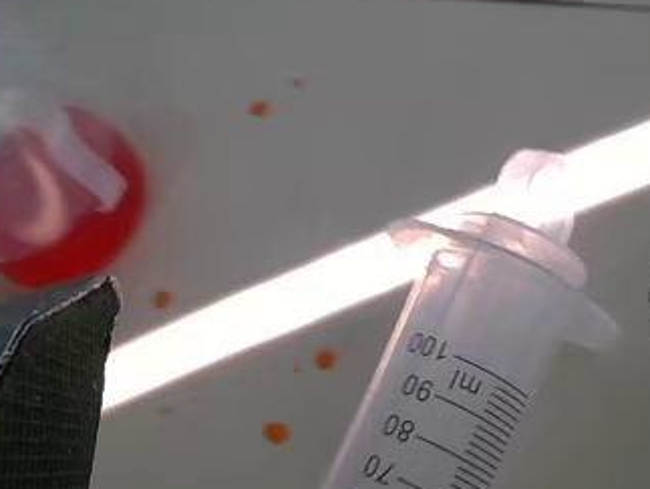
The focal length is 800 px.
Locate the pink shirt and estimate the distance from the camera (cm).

Not visible

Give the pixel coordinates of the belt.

No belt visible

